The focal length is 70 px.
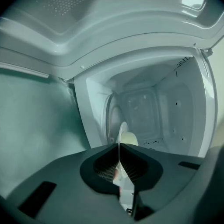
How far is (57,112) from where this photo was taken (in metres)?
0.091

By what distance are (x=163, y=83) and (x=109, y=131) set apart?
0.232m

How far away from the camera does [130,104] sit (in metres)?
0.319

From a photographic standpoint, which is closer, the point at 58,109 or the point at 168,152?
the point at 58,109

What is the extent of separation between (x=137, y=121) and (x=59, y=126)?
318 mm

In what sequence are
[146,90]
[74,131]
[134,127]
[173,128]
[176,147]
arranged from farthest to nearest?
[134,127], [146,90], [173,128], [176,147], [74,131]

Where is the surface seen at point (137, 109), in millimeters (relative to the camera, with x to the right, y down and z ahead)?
(127, -10, 313)

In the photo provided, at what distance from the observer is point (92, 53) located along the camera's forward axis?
0.059 meters

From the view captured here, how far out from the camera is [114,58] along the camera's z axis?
0.240ft

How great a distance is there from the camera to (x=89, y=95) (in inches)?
4.06

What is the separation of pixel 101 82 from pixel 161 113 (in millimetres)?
289

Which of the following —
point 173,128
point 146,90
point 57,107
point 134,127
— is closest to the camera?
point 57,107

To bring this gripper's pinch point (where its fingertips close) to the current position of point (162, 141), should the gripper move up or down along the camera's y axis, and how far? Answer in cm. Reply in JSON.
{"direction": "down", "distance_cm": 9.5}

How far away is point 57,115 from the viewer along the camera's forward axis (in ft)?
0.298

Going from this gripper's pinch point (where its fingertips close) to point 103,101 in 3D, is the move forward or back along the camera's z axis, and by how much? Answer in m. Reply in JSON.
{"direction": "forward", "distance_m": 0.025}

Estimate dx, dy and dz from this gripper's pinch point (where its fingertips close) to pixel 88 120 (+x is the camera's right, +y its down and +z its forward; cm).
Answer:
(-6.0, -3.9, 0.1)

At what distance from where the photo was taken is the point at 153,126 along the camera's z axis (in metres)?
0.297

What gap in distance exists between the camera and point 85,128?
113mm

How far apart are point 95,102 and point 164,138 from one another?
336 millimetres

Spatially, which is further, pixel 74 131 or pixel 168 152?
pixel 168 152

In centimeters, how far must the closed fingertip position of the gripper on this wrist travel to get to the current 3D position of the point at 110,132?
3.3

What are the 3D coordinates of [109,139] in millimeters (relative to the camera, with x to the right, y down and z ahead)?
(-6, 53, 124)

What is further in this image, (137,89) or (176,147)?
(137,89)

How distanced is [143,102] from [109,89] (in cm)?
20.5

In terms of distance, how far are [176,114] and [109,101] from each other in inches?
7.97

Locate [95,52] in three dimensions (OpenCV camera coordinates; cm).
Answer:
(-2.0, -6.5, 5.8)

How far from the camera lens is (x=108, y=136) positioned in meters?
0.123
